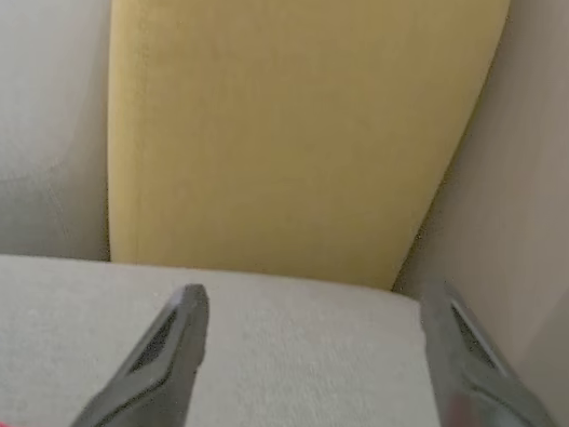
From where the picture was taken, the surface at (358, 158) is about 46cm away.
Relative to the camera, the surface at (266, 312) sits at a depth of 37cm.
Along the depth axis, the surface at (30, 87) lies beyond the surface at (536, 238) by 20cm.
